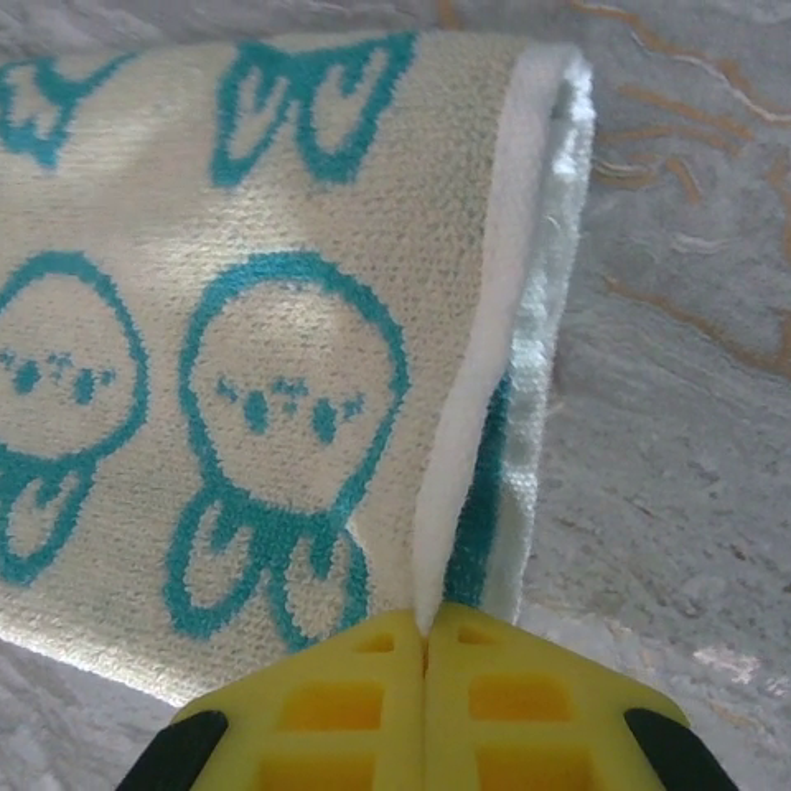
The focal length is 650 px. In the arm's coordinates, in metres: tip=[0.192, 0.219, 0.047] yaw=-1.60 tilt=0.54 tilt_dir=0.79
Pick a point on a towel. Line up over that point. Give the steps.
Towel: at (226, 297)
Where the gripper would land: (445, 617)
Gap right in the picture ≈ -0.041 m
Gap up in the picture ≈ 0.052 m
Picture right, in the arm's axes = (cos(yaw), sin(yaw)) = (cos(-1.60), sin(-1.60)) = (-0.029, -1.000)
Picture up, in the arm's axes = (-sin(yaw), cos(yaw)) = (1.000, -0.029)
Move = gap right × picture right + gap up × picture up = -0.041 × (-0.029, -1.000) + 0.052 × (1.000, -0.029) = (0.053, 0.039) m
New position = tip + move = (0.192, 0.219) + (0.053, 0.039) = (0.245, 0.258) m
Length of the move = √(0.053² + 0.039²) = 0.066 m
Lined up before moving (within 0.02 m)? 0.066 ≥ 0.02, so no
